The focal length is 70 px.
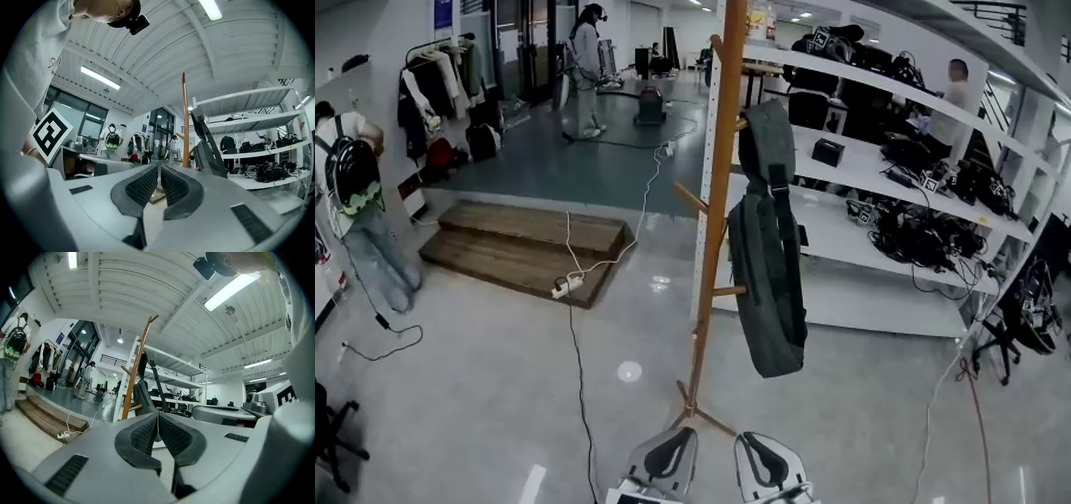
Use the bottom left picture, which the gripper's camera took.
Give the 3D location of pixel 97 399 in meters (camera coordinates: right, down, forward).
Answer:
(-2.782, 0.997, 2.858)

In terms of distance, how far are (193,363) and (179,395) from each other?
183.2 cm

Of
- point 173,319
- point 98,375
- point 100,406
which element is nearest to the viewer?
point 173,319

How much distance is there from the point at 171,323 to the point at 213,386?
5.585 m

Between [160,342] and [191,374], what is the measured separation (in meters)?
1.431

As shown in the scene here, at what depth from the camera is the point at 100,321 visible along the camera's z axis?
1.472m

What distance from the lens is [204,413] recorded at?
95mm

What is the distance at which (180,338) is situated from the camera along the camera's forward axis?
7.205 feet

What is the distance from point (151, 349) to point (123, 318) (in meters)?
1.426

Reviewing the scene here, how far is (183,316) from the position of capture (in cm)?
144.4

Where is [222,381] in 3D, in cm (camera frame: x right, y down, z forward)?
(472.7, 29.4, 435.1)

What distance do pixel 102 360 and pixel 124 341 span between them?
9.342ft

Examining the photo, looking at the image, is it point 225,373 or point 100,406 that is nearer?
point 100,406

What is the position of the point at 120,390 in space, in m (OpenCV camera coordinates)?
(-0.508, 0.174, 0.969)

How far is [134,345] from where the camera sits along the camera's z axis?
1167mm

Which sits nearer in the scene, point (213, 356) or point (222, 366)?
point (213, 356)

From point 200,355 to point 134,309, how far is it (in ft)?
9.304

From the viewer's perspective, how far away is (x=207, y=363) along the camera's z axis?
304.9cm

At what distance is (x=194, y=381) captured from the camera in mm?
2328

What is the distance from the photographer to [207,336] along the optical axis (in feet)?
6.009

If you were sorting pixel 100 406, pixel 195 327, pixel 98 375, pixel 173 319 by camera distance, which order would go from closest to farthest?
pixel 173 319
pixel 195 327
pixel 100 406
pixel 98 375

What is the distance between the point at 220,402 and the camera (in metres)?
4.178

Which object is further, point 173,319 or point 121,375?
point 121,375
